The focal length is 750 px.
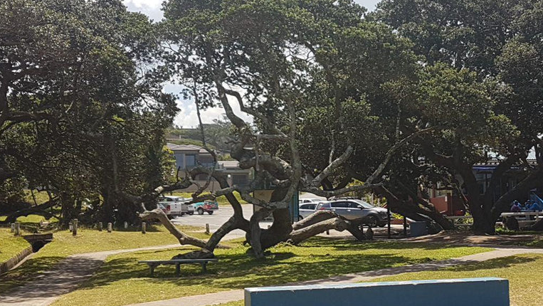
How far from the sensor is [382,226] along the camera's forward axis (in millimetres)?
37975

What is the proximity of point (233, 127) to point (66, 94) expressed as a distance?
6088 millimetres

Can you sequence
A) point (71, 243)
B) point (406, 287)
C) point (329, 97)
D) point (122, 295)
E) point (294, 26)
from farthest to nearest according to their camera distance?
1. point (71, 243)
2. point (329, 97)
3. point (294, 26)
4. point (122, 295)
5. point (406, 287)

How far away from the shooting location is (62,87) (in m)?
24.1

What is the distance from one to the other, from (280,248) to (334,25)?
958 centimetres

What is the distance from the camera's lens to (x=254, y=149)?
25411 mm

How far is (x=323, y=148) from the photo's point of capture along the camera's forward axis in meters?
28.0

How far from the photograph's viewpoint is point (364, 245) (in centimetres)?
2851

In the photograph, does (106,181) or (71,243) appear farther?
(71,243)

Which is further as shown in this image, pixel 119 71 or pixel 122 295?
pixel 119 71

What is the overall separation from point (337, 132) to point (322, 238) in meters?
9.47

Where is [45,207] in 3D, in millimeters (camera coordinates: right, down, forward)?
(-9858, 2395, 34256)

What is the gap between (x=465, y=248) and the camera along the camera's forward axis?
23.5m

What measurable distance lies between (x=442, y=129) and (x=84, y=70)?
39.5ft

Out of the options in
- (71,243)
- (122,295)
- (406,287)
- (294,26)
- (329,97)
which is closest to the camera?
(406,287)

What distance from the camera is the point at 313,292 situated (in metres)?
10.7

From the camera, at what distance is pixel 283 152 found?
2974 cm

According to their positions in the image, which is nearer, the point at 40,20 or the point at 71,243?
the point at 40,20

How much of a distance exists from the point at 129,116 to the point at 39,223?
19.2 metres

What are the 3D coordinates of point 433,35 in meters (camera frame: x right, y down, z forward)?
(6.85, -4.96, 31.00)

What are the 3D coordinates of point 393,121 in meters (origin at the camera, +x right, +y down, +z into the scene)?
(4.27, -1.11, 25.88)

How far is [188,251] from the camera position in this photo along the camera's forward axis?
28400 mm

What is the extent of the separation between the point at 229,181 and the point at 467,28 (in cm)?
1289
